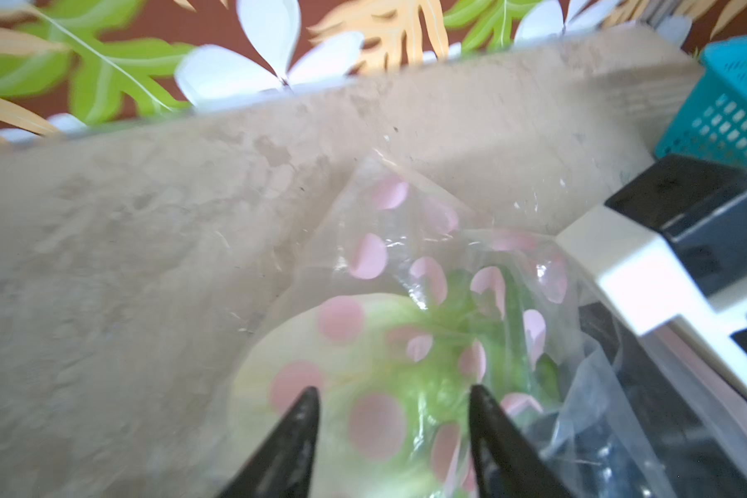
Before approaching the blue basket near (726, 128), the arm must first move 33.2 centimetres right and 6.0 centimetres up.
